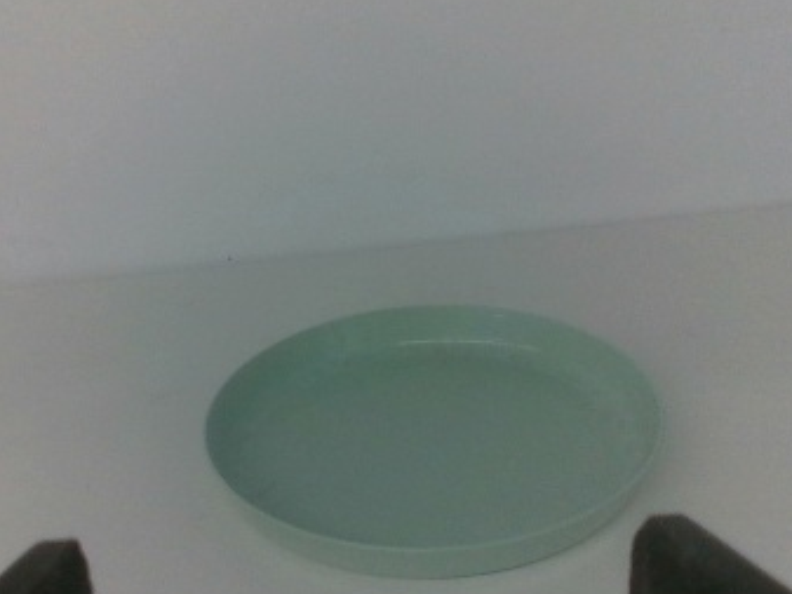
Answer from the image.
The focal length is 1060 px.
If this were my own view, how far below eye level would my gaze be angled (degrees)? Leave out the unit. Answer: 24
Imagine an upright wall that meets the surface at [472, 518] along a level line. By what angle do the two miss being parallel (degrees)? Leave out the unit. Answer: 90
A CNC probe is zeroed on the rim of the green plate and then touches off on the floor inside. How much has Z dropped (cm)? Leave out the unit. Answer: 1.6
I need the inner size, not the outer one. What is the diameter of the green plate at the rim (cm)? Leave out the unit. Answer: 19.1
